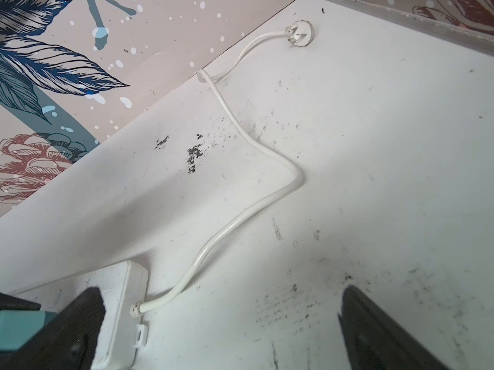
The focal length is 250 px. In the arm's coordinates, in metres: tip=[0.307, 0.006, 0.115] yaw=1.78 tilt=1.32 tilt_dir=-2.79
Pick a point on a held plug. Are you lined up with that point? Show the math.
Held plug: pixel (10, 329)
Where the gripper would land if lowered straight down: (302, 352)
Offset right in the image ≈ -0.187 m
Offset up in the image ≈ 0.019 m
Image right, in the arm's axes = (cos(yaw), sin(yaw)) = (cos(1.78), sin(1.78)) = (-0.208, 0.978)
Image up, in the arm's axes = (-sin(yaw), cos(yaw)) = (-0.978, -0.208)
Move = offset right × image right + offset up × image up = -0.187 × (-0.208, 0.978) + 0.019 × (-0.978, -0.208) = (0.020, -0.187) m
New position = tip + move = (0.307, 0.006) + (0.020, -0.187) = (0.327, -0.181) m
Distance to move = √(0.020² + (-0.187)²) = 0.188 m
Lined up (within 0.02 m)? 0.188 ≥ 0.02, so no
